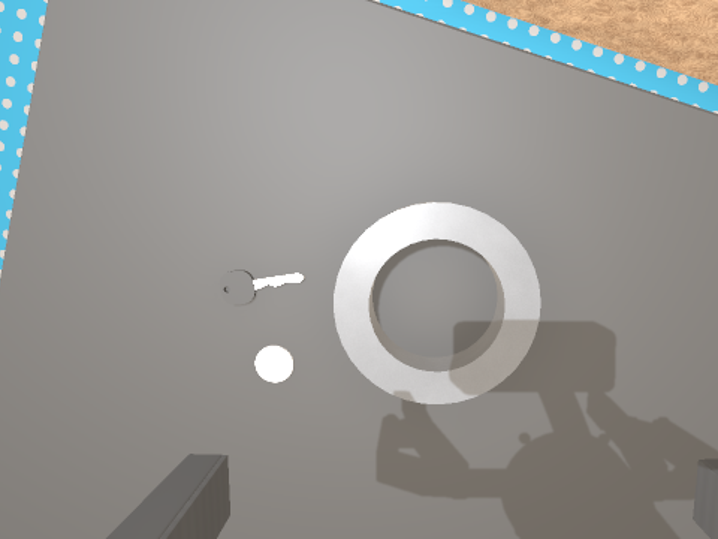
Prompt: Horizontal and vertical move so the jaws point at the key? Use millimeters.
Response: left: 106, then up: 4

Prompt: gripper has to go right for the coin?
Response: no

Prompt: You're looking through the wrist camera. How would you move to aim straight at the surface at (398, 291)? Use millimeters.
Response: left: 16, then up: 0

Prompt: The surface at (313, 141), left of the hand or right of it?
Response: left

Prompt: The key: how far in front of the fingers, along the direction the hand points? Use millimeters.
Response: 199

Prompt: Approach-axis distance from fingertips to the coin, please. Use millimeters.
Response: 201

